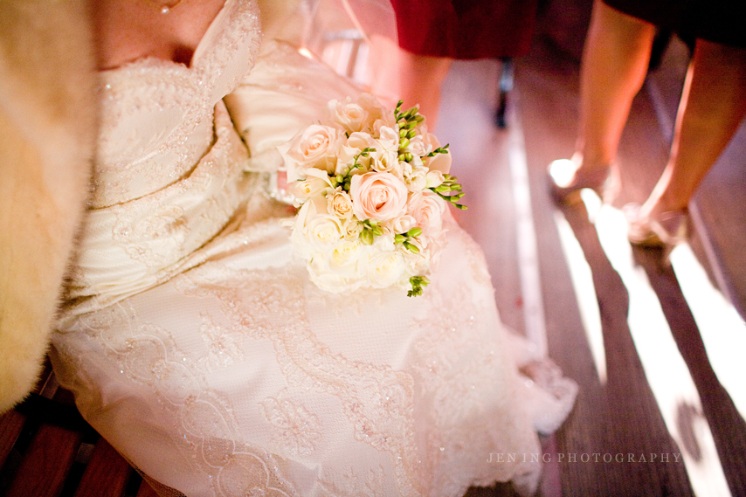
Looking at this photo, what's the depth of pixel 279,65? (in centimetres) Tell me briefly.
Looks like 70.3 centimetres.
Work out whether the blush pink rose at 377,196 or pixel 166,359 is the more distant one. Answer in a sentence.
Pixel 166,359 is the more distant one.
Tell me how far into the scene the bridal bouquet at 369,196 sits, measured from the camera. (in centimetres) Tell me briefly.
About 47.4 centimetres.
If I'm looking through this camera, how far away is the white rose at 311,151? (in centimetres) Tell me briefly.
Estimated at 50.1 centimetres.
Can you estimate how far the white rose at 311,151 is from the bridal bouquet at 369,196? (in centimetres) Tell me briefly.
Somewhere around 8.6 centimetres.
distance from camera to pixel 439,160? (in centimetres) Answer in a sentence.
Its depth is about 55.6 centimetres.
